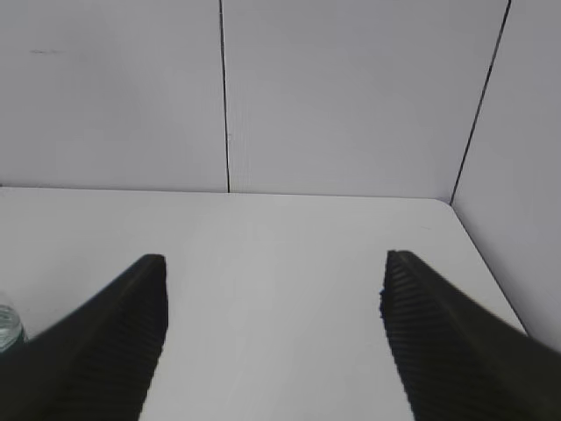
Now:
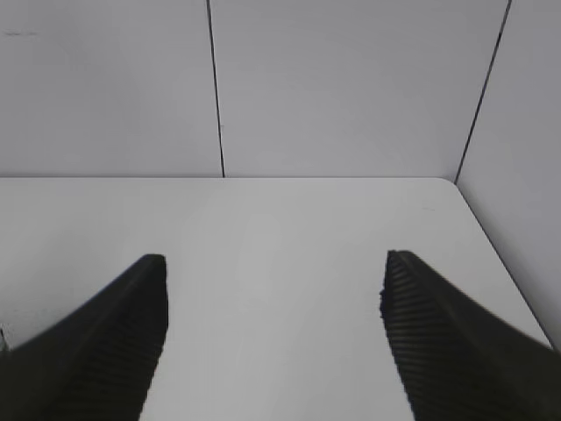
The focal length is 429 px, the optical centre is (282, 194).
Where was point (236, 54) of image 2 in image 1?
[245, 77]
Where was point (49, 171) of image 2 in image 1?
[62, 182]
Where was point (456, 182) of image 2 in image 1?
[451, 204]
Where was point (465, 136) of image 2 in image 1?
[460, 160]
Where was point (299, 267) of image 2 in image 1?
[299, 278]
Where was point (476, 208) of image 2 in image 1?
[470, 228]
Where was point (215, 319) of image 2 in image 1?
[218, 323]
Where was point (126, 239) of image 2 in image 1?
[134, 247]
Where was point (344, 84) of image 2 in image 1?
[345, 107]
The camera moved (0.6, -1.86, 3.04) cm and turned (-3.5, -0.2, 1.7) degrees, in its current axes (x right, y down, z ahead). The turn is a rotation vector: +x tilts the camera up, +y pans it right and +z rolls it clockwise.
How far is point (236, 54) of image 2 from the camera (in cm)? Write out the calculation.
Same point in image 1: (245, 77)
Lens distortion: small
With the camera's turn undone = (245, 77) rotated by (3.5, 0.2, -1.7) degrees = (242, 50)
Shift in x = 242 - 236 = 6 px, too small to triangulate
Estimated depth ≈ 61.7 cm
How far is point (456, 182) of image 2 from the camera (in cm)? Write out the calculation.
Same point in image 1: (451, 204)
Lens distortion: small
With the camera's turn undone = (451, 204) rotated by (3.5, 0.2, -1.7) degrees = (453, 173)
Shift in y = 173 - 182 = -9 px, too small to triangulate
Estimated depth ≈ 75.0 cm
